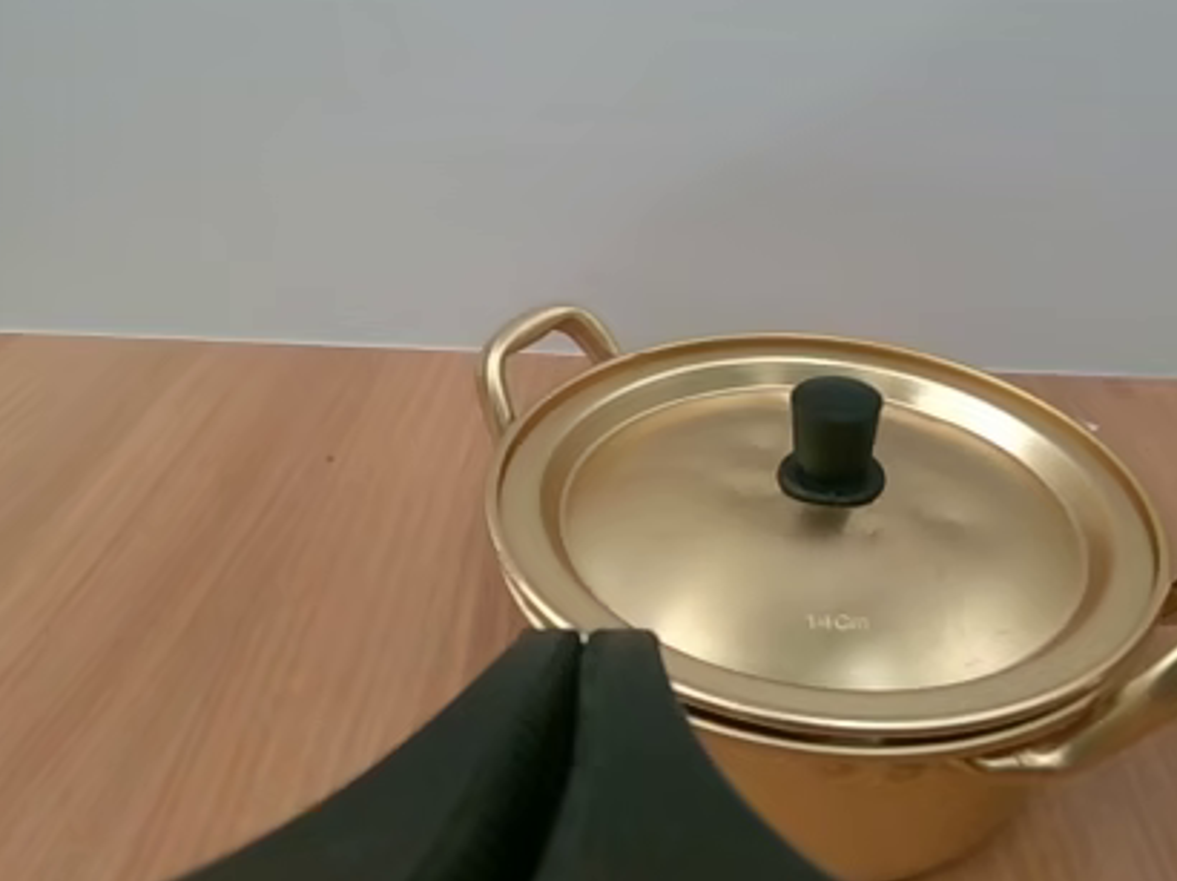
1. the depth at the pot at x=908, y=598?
24.7 centimetres
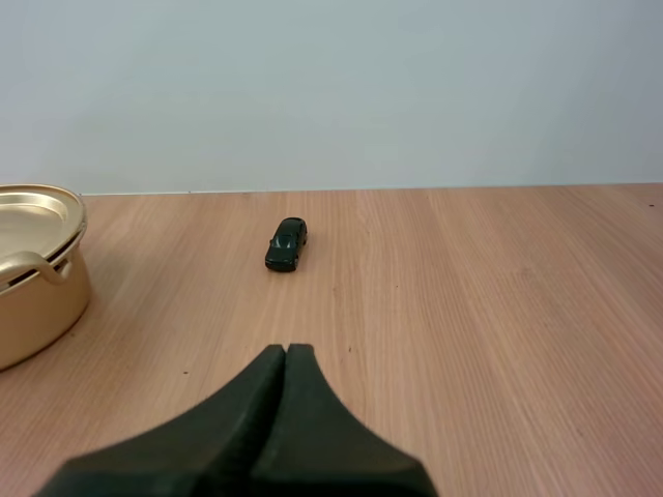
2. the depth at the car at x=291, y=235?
36.9 centimetres
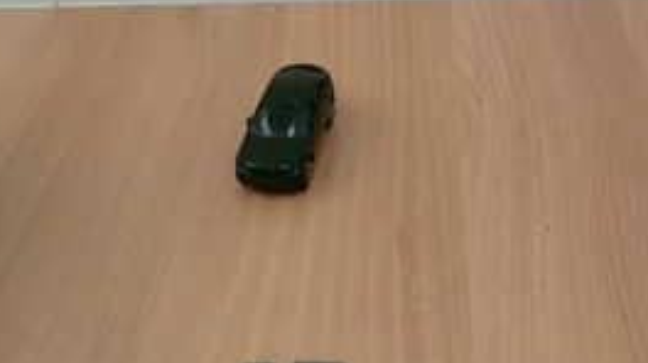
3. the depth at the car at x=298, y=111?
36.7 centimetres
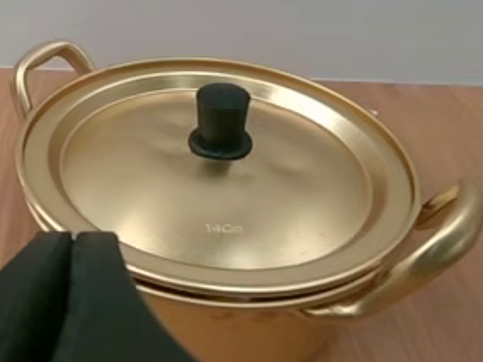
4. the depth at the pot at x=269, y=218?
24.5 centimetres
